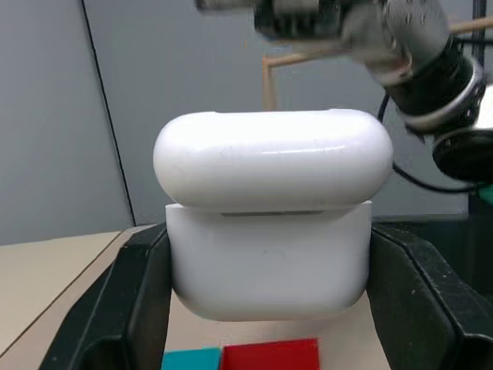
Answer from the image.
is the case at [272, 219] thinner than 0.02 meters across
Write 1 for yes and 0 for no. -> 0
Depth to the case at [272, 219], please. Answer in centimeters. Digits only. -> 8.4
